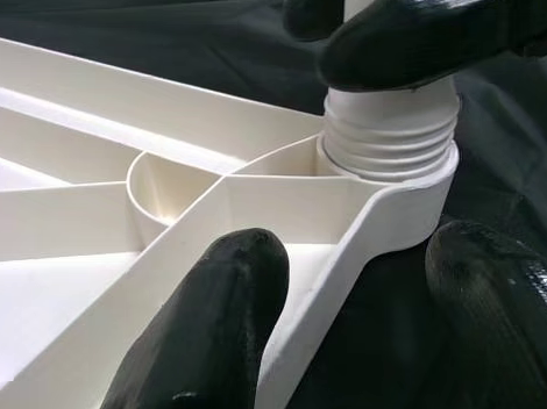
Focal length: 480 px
depth from camera for point (485, 176)
Round it. Use a full sentence. Measured from the camera, point (485, 176) is 0.24 m away.
Give a pixel on a threaded collar, and its distance along the optical axis in metres. (390, 141), 0.16 m
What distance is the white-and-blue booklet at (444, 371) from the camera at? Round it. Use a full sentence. I can't find the white-and-blue booklet in this picture.
